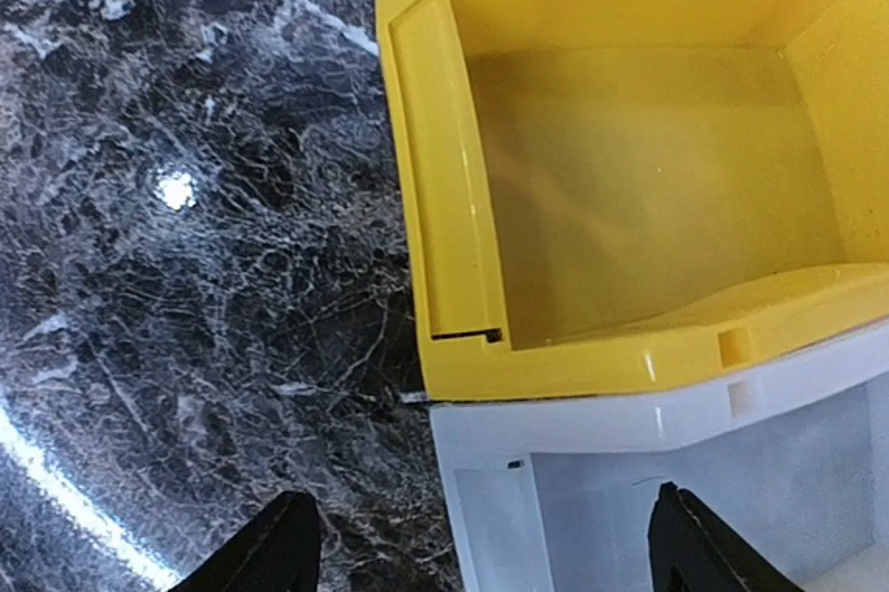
Want the white bin seen at x=844, y=454 closer to the image centre? Push it from which side, left or right? -> Right
Which image direction, right or left, takes a centred tool toward the white bin seen at x=844, y=454? -> Right
